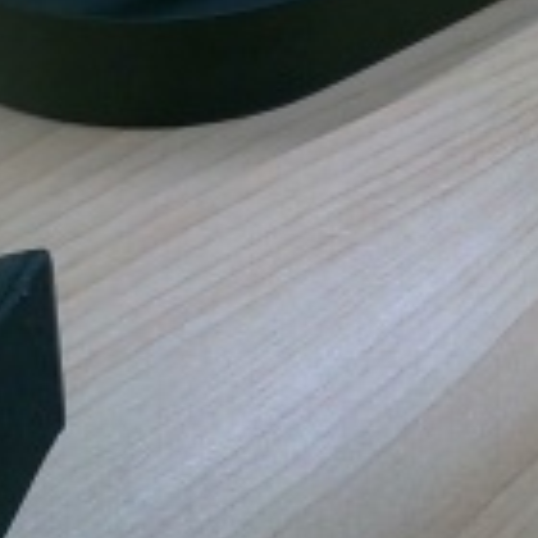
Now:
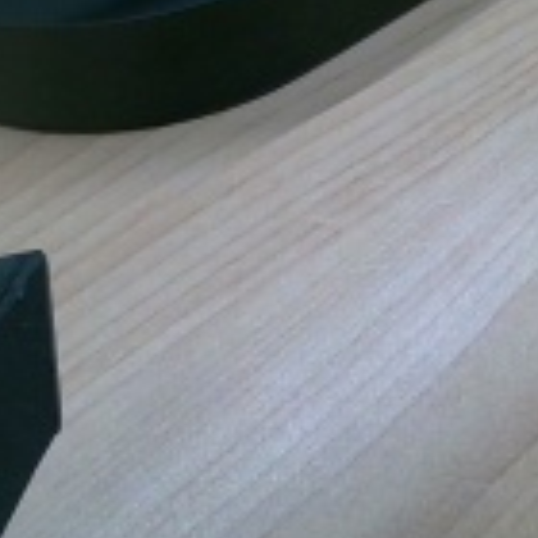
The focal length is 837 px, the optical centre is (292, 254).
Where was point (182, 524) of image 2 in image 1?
[197, 516]
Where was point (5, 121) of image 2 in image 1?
[25, 106]
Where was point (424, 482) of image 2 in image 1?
[432, 489]
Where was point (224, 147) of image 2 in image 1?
[242, 153]
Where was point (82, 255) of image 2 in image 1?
[101, 245]
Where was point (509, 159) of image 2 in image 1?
[516, 189]
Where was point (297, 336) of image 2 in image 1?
[312, 341]
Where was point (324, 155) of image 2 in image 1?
[340, 169]
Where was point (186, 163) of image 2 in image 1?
[204, 164]
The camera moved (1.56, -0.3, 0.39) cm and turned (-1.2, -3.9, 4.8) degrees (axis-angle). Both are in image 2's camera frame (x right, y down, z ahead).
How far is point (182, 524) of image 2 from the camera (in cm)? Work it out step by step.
Same point in image 1: (197, 516)
Lens distortion: small
Without the rotation = (197, 516) rotated by (1.2, 3.9, -4.8) degrees = (276, 500)
Parallax in x = 276 - 182 = 94 px
Pixels from centre = 276 - 292 = -16 px
Depth = (focal length * move right - pixels from centre * move ahead) / parallax = (837 * 1.56 - (-16) * 0.39) / 94 = (1305.72 - (-6.24)) / 94 = 1311.96 / 94 = 14.0 cm
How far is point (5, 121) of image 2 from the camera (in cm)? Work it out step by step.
Same point in image 1: (25, 106)
Lens distortion: small
Without the rotation = (25, 106) rotated by (1.2, 3.9, -4.8) degrees = (74, 111)
Parallax in x = 74 - 5 = 69 px
Pixels from centre = 74 - 292 = -218 px
Depth = (focal length * move right - pixels from centre * move ahead) / parallax = (837 * 1.56 - (-218) * 0.39) / 69 = (1305.72 - (-85.02)) / 69 = 1390.74 / 69 = 20.2 cm
